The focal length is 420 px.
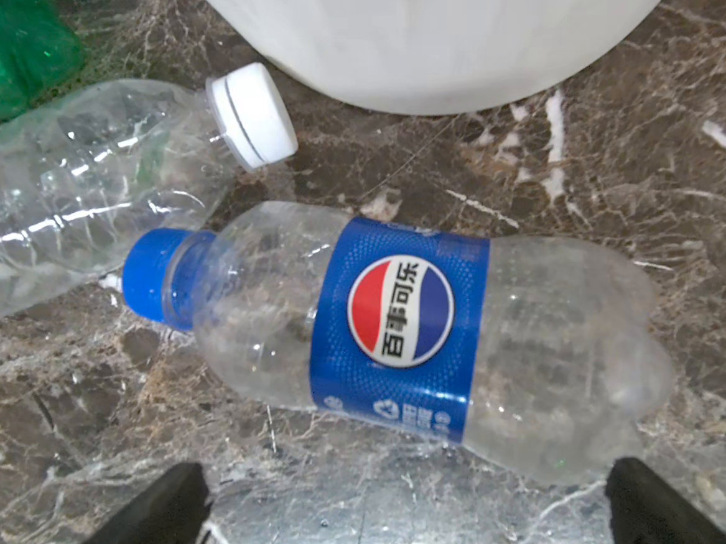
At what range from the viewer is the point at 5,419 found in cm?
19.6

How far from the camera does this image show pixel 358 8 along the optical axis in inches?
3.67

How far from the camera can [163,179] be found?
149mm

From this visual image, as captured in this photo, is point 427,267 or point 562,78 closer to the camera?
point 427,267

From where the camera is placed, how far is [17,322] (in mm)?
196

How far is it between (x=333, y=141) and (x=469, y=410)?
0.367 feet

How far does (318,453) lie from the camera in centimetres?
16.7

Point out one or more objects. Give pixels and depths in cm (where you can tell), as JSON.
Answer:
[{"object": "Pepsi bottle", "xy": [411, 328], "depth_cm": 10.3}, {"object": "white-capped clear bottle", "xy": [4, 212]}]

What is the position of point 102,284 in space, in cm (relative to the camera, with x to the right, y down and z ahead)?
(-10.7, 0.4, 18.8)

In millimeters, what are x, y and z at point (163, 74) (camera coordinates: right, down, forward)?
(-84, -80, 185)

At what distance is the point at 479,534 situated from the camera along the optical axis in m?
0.154

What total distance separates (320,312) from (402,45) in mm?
69

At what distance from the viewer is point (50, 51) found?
0.159m

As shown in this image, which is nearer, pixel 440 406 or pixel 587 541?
pixel 440 406

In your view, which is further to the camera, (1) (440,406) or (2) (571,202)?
(2) (571,202)

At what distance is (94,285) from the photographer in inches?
7.44

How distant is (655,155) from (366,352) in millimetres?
128

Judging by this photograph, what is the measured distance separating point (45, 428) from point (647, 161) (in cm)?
26.0
